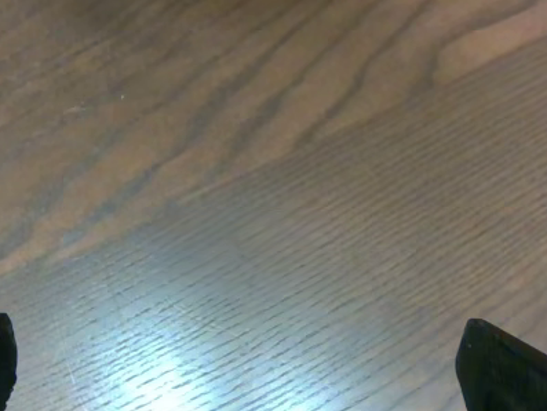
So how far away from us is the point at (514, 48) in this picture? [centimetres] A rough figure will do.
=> 24 centimetres
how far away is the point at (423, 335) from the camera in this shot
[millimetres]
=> 258 millimetres
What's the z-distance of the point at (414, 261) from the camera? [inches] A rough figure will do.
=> 10 inches
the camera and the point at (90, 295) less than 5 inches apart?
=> No
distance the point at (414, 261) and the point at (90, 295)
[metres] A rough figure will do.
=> 0.17 metres
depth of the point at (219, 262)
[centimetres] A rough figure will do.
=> 24 centimetres
